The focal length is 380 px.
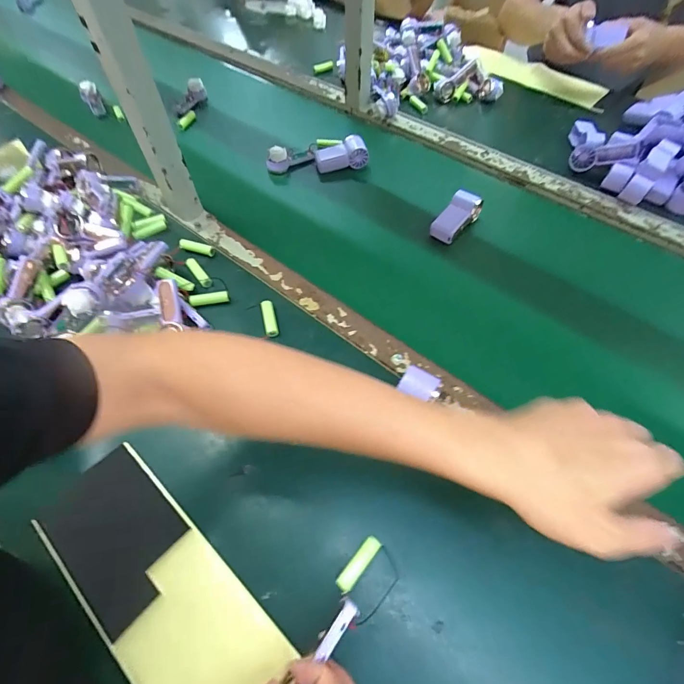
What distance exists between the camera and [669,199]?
0.619 m

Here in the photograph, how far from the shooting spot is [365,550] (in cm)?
36.2

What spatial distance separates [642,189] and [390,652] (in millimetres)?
720

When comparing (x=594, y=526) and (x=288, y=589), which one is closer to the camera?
(x=594, y=526)

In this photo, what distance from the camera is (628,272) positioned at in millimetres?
620

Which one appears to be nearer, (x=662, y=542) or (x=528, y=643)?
(x=662, y=542)

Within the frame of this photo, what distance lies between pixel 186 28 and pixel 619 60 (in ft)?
3.601

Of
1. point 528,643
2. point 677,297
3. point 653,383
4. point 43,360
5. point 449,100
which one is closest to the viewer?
point 43,360

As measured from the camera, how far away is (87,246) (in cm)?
56.4

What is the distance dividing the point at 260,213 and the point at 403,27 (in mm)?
526

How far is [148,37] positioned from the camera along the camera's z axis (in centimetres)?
106.5

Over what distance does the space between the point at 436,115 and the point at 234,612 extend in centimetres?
92.5

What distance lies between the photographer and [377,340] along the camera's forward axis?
0.490m

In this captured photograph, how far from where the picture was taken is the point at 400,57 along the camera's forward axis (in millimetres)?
801

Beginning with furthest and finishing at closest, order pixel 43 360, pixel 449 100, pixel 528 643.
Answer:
1. pixel 449 100
2. pixel 528 643
3. pixel 43 360

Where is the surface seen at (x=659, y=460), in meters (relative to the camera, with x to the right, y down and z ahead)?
(0.205, 0.076, 0.246)

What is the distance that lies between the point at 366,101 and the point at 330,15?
33.7 centimetres

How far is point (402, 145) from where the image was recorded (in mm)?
754

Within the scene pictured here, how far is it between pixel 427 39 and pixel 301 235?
554 millimetres

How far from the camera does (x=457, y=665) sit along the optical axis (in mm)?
324

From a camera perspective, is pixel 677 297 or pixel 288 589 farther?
pixel 677 297

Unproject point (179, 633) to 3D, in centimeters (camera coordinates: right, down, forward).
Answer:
(-14.6, 26.2, 34.2)

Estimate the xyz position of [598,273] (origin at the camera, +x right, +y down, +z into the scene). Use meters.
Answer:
(0.434, -0.116, 0.646)
